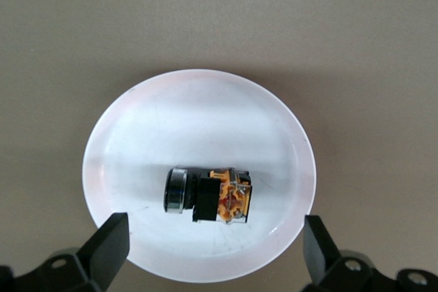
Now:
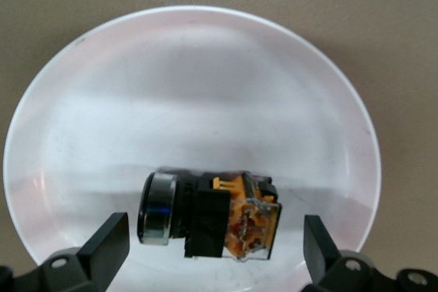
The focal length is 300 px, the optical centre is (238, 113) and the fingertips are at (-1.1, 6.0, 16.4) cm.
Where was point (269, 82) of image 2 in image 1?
[244, 110]
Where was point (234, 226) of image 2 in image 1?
[223, 200]
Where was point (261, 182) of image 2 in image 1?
[241, 174]
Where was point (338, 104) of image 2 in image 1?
[287, 123]
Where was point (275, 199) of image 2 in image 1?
[249, 183]
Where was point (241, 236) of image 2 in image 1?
[228, 207]
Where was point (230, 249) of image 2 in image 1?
[221, 215]
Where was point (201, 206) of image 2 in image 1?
[202, 189]
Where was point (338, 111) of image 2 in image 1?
[288, 127]
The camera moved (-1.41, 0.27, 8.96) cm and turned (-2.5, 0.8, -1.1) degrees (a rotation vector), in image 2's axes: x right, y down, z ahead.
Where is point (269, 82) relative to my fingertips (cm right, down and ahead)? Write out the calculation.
Match in image 1: (244, 110)
Lens distortion: small
Corrected for the turn = (244, 110) rotated by (2.5, -0.8, 1.1) degrees = (240, 97)
Disparity in x = 240 - 269 = -29 px
Pixels from centre = 240 - 238 = 2 px
Depth = (focal length · move right - pixels from centre · move ahead) / disparity = (300 · (-1.41) - 2 · 8.96) / (-29) = (-423 - 17.92) / (-29) = -440.92 / (-29) = 15.2 cm
Right of the camera = (x - centre x) · depth / focal length = (269 - 238) · 15.2 / 300 = 1.6 cm
Down from the camera = (y - centre y) · depth / focal length = (82 - 113) · 15.2 / 300 = -1.6 cm
From the fingertips = (right, down, depth) - fingertips = (1.6, -1.6, 15.2) - (-1.1, 6.0, 16.4) = (2.7, -7.6, -1.2) cm
Is that point where the fingertips would close? no
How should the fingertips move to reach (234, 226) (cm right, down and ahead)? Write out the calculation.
Match in image 1: (223, 200)
Lens distortion: small
Corrected for the turn = (223, 200) rotated by (2.5, -0.8, 1.1) degrees = (217, 186)
Disparity in y = 186 - 226 = -40 px
Pixels from centre = 186 - 113 = 73 px
Depth = (focal length · move down - pixels from centre · move ahead) / disparity = (300 · 0.27 - 73 · 8.96) / (-40) = (81 - 654.08) / (-40) = -573.08 / (-40) = 14.3 cm
Right of the camera = (x - centre x) · depth / focal length = (234 - 238) · 14.3 / 300 = -0.2 cm
Down from the camera = (y - centre y) · depth / focal length = (226 - 113) · 14.3 / 300 = 5.4 cm
From the fingertips = (right, down, depth) - fingertips = (-0.2, 5.4, 14.3) - (-1.1, 6.0, 16.4) = (0.9, -0.6, -2.1) cm
Is that point where the fingertips would close? yes
